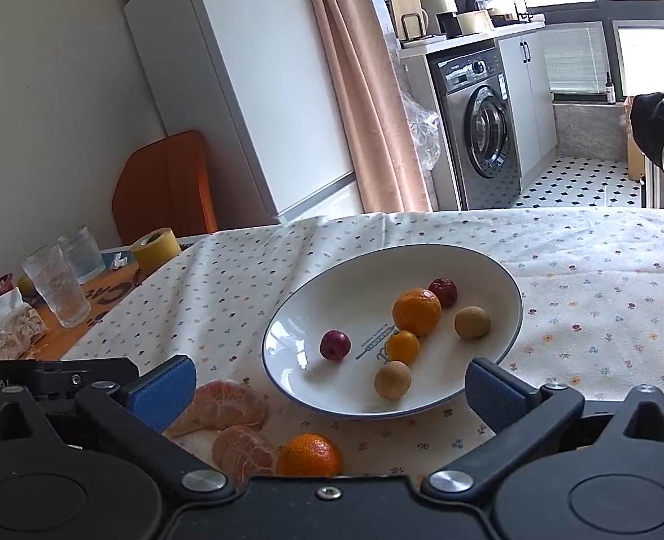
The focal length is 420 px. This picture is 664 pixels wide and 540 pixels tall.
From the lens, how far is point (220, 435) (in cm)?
28.9

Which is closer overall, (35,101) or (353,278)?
(353,278)

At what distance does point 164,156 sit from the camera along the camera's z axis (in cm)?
128.2

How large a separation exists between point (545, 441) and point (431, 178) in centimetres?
165.0

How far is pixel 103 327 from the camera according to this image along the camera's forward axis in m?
0.517

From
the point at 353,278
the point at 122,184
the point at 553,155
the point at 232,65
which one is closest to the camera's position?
the point at 353,278

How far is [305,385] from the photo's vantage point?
0.313 metres

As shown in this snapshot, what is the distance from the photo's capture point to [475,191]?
71.44 inches

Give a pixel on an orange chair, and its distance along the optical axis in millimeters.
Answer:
[164, 185], 1268 millimeters

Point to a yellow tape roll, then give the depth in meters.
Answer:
[156,247], 0.644 meters

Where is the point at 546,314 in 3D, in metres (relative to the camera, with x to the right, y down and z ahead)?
(0.178, 0.038, 0.317)

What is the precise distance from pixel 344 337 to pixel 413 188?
116.9 cm

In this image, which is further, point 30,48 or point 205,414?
point 30,48

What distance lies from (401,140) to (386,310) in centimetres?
109.2

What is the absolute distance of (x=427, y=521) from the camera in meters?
0.049

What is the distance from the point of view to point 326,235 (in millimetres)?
553

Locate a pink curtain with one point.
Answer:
[362,55]

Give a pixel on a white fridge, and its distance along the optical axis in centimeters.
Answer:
(232,66), 99.2 centimeters

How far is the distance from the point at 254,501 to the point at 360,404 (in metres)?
0.251

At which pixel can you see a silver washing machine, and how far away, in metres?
(480, 123), 1.755 metres

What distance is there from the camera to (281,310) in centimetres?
37.4

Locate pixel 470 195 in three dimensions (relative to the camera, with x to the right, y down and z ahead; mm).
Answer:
(616, -331, 1788)
